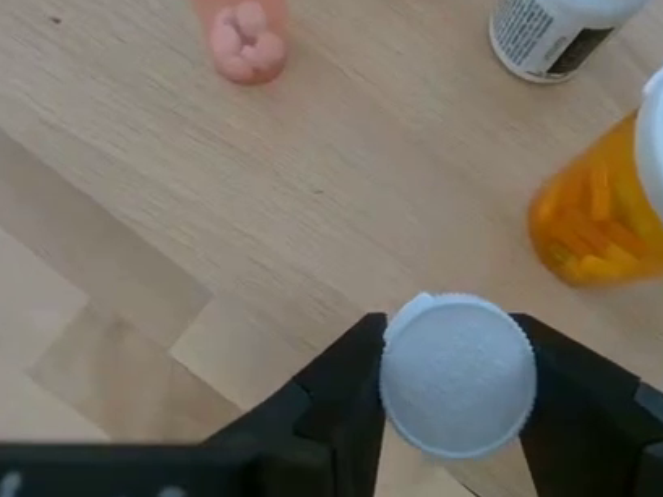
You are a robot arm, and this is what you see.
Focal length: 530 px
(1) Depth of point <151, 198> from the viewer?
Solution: 14.9 cm
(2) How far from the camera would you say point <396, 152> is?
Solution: 15.4 cm
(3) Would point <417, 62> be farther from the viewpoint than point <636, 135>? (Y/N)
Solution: Y
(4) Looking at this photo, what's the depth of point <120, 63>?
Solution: 15.6 cm
